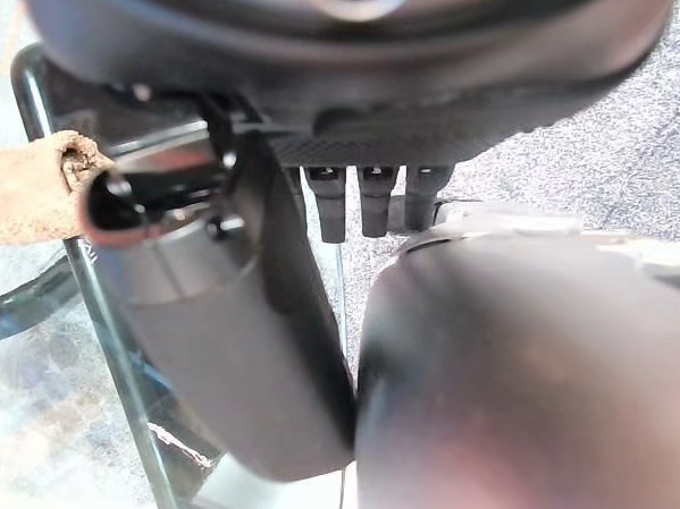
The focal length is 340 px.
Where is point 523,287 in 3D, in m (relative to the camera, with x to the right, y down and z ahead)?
(0.049, 0.009, 0.091)

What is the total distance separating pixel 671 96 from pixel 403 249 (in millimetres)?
672

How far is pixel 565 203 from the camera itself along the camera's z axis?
57.9 centimetres

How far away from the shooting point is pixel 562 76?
0.05 metres

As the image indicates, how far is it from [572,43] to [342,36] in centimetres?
2.9

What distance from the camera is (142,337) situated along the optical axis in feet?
0.21

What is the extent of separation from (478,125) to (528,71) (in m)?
0.01

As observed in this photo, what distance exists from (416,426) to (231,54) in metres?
0.07

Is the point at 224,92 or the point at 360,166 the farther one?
the point at 360,166

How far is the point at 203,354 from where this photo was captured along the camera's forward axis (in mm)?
65

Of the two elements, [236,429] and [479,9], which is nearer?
[479,9]

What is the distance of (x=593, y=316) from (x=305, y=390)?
71mm

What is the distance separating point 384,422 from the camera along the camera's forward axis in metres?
0.07

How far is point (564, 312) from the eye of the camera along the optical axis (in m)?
0.08

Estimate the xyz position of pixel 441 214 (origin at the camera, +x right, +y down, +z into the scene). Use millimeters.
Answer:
(51, -21, 174)

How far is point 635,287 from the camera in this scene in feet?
0.31

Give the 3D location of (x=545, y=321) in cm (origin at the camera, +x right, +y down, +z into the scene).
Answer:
(4.8, 1.6, 8.0)

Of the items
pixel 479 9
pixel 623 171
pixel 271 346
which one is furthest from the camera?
pixel 623 171

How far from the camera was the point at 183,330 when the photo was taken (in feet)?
0.20

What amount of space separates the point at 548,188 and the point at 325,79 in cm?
64.7

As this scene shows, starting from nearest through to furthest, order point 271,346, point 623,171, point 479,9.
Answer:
point 479,9
point 271,346
point 623,171

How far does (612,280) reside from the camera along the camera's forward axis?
9.6 centimetres

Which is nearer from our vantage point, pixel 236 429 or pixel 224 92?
pixel 224 92
